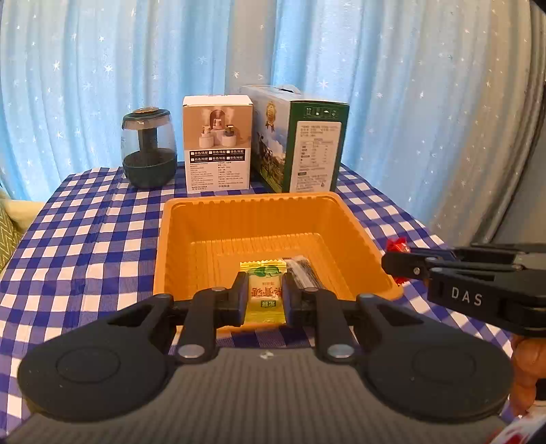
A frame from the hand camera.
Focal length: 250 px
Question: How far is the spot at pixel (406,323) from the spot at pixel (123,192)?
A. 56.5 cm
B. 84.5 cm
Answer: A.

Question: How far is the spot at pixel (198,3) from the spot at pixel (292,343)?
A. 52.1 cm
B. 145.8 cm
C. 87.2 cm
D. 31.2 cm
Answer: C.

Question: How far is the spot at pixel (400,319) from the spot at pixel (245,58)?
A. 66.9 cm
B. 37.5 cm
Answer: A.

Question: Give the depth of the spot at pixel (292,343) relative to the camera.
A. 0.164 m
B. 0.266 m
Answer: B.

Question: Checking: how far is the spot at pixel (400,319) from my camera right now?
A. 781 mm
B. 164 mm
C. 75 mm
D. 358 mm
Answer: C.

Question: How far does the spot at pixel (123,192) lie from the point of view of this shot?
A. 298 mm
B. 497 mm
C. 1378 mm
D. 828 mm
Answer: B.

